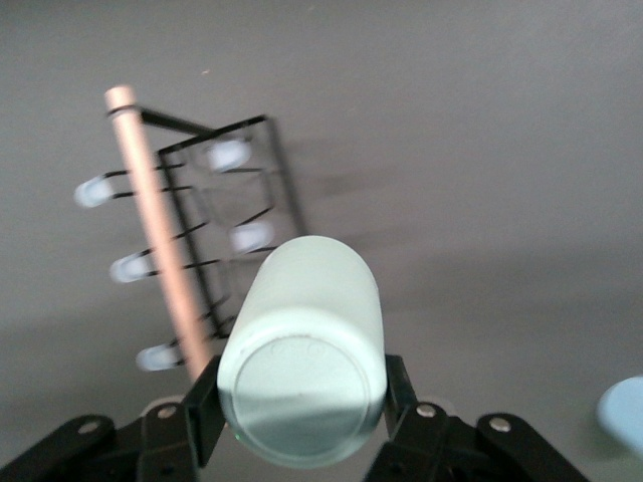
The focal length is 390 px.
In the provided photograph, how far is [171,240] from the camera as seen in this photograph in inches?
10.30

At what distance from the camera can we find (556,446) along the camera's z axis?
45.8 cm

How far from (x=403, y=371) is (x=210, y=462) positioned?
453 mm

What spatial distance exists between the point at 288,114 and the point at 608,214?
0.360m

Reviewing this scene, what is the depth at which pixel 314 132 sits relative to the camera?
418mm

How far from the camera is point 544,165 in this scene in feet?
1.345

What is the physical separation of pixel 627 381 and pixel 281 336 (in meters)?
0.494

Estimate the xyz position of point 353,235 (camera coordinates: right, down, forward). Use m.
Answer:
(0.032, -0.008, 0.433)

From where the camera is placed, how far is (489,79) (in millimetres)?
400

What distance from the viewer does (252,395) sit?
12.4 cm

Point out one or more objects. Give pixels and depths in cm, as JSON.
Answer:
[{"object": "cup", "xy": [301, 350], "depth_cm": 12.0}]

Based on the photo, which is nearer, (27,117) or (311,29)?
(311,29)

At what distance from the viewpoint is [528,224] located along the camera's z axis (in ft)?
1.379

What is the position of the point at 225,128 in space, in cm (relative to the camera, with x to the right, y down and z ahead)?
(-10.7, -12.4, 42.1)

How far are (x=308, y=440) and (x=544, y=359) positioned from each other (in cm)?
41.4

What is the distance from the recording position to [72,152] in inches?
17.14

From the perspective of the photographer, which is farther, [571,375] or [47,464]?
[571,375]
